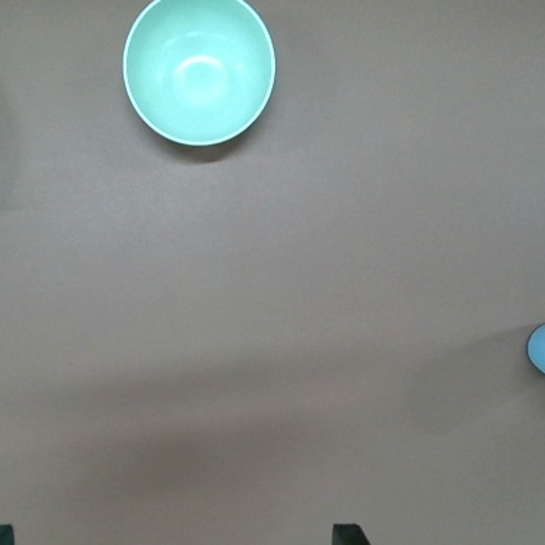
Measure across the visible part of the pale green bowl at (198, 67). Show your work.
Real size ~ 13.7 cm
Edges: (123, 70), (275, 70)
Size in the image = 275 - 123 = 152 px
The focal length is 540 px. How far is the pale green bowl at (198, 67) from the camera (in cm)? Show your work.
Distance = focal length * real size / size in the image = 540 * 13.7 / 152 = 48.7 cm
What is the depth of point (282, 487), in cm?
59.6
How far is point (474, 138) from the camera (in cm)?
54.5
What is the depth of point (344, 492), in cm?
59.9
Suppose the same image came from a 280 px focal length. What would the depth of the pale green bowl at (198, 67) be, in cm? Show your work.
Distance = focal length * real size / size in the image = 280 * 13.7 / 152 = 25.2 cm
